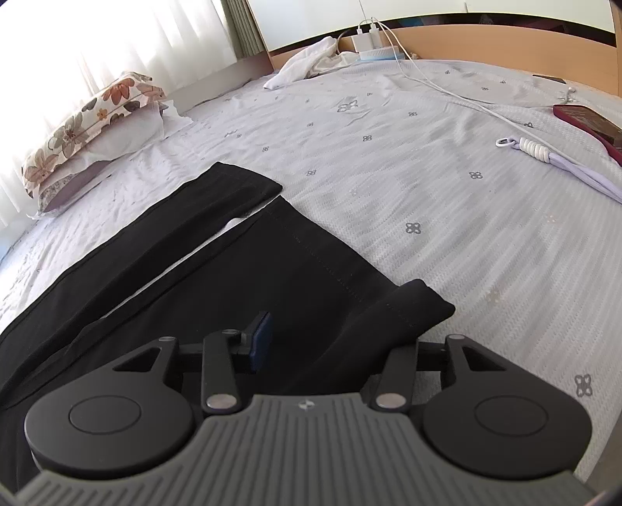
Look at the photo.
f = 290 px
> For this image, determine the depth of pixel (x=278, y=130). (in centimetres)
46.3 centimetres
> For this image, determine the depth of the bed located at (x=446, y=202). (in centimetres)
19.7 centimetres
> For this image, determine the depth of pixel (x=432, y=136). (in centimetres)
27.4 centimetres
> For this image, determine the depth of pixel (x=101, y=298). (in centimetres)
24.1 centimetres
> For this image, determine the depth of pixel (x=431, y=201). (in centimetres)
20.4 centimetres
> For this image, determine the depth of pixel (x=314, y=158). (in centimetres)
32.9 centimetres
